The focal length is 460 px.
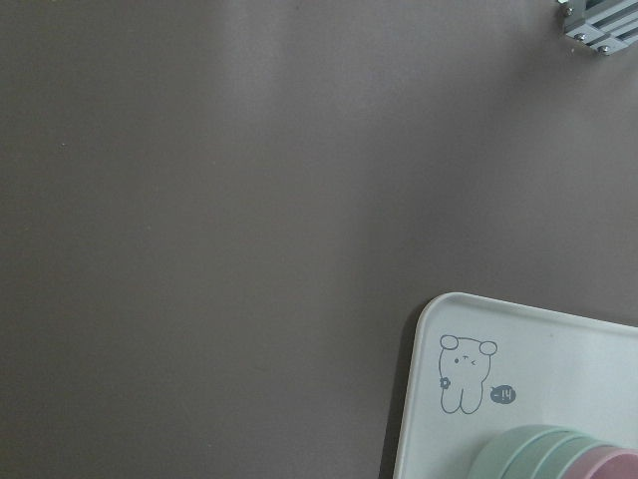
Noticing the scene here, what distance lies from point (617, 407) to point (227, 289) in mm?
405

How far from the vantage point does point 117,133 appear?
0.973 feet

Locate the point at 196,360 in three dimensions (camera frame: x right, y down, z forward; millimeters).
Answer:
(-82, 79, 311)

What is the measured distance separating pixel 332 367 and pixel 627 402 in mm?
327

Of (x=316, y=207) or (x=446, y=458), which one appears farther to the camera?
(x=446, y=458)

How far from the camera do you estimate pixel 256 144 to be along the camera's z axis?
330mm

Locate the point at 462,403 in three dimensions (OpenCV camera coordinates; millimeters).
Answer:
(119, 135, 387)

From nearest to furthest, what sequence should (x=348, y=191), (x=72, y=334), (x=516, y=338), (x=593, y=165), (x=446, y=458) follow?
(x=72, y=334)
(x=348, y=191)
(x=446, y=458)
(x=516, y=338)
(x=593, y=165)

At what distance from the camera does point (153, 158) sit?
304mm

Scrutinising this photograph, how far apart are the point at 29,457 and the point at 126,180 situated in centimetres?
17.6

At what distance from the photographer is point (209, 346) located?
0.314 metres

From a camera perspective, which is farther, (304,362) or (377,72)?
(377,72)

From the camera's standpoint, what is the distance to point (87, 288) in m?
0.288

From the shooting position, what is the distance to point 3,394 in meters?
0.270

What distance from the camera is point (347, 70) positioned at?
358 mm

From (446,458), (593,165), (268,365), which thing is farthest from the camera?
(593,165)

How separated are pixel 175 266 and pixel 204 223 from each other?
0.035 m

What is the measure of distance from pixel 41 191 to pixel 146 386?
0.137 m

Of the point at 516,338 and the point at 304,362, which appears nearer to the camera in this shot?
the point at 304,362

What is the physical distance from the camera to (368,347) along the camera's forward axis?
14.10 inches

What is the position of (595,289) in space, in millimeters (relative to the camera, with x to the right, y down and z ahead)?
(269, 46, 451)

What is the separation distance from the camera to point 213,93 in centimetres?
32.0

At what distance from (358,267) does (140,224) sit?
16.0 cm
